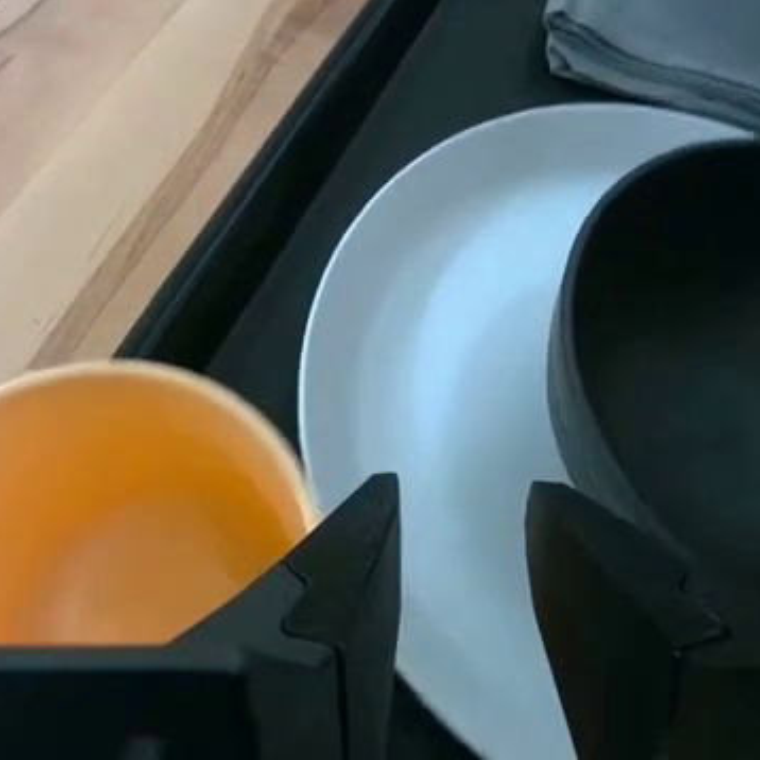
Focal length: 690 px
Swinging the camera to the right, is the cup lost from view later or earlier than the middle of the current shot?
earlier
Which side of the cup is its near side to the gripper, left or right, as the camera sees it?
right
